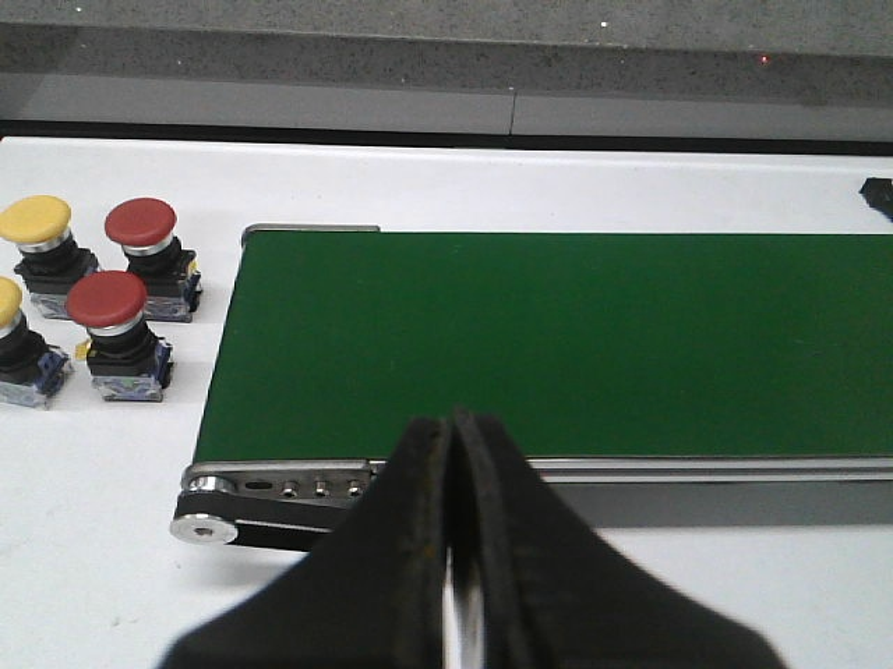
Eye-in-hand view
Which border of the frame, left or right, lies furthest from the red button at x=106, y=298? right
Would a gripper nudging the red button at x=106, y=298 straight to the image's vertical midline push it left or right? right
